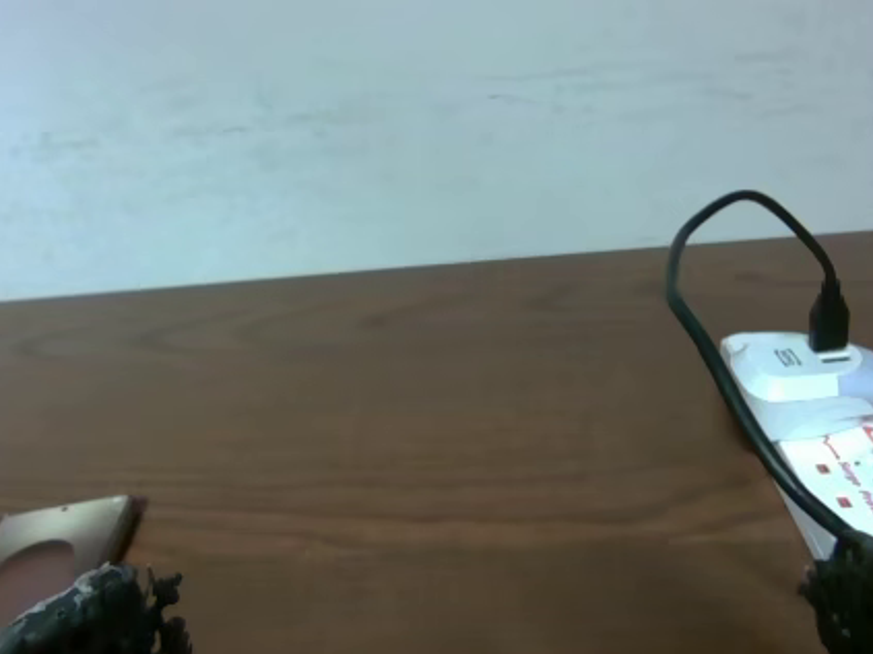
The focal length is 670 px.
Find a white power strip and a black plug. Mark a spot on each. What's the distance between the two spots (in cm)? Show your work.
White power strip: at (816, 393), depth ≈ 30.9 cm
Black plug: at (830, 316), depth ≈ 31.9 cm
Difference in the image plane ≈ 3.8 cm
Depth difference = 31.9 − 30.9 = 1.0 cm
Straight-line distance = √(difference in the image plane² + depth difference²) = √(3.8² + 1.0²) = 3.9 cm
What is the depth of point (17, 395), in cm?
49.7
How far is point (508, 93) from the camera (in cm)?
54.1
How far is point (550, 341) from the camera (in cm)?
47.7
